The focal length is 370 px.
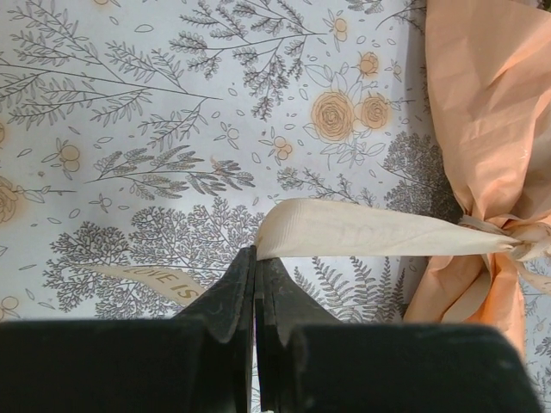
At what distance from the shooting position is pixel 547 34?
259 mm

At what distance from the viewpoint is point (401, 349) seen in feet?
0.10

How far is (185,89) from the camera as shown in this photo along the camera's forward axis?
0.817 ft

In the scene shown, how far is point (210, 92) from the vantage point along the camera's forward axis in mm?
256

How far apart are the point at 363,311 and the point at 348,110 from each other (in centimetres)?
17.1

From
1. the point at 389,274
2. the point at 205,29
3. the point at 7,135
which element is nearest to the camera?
the point at 7,135

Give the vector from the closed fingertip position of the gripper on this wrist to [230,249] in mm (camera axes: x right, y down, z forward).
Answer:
(-27, 11, 121)

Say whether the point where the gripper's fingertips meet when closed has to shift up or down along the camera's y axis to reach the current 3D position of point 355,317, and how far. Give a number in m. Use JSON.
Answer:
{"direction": "down", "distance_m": 0.076}

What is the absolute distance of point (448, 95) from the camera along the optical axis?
0.963 feet

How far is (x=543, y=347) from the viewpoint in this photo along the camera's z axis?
43.0cm

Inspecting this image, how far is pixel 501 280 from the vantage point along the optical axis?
0.978 feet

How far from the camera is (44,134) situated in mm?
218

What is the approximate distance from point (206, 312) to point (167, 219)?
0.591 ft

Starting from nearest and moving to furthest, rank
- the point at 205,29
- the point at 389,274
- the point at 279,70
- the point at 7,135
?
1. the point at 7,135
2. the point at 205,29
3. the point at 279,70
4. the point at 389,274

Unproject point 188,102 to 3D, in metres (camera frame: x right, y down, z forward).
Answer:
(-0.059, -0.070, 0.250)

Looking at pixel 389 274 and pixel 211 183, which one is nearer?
pixel 211 183

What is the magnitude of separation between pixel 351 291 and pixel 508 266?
0.12 metres

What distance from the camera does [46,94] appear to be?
21.7cm

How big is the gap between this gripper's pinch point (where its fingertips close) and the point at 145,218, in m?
0.13

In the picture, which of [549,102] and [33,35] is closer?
[33,35]

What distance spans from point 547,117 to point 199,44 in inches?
10.47

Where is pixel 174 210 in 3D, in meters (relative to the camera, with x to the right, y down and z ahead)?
(-0.069, 0.003, 0.251)

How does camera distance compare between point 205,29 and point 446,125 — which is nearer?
point 205,29

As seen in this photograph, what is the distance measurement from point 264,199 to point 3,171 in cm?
16.6

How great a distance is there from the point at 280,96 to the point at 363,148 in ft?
0.28

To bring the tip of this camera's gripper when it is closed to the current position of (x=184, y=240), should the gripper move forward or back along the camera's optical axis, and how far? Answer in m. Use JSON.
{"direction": "forward", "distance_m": 0.107}

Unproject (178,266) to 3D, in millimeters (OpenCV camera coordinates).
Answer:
(-67, 42, 255)
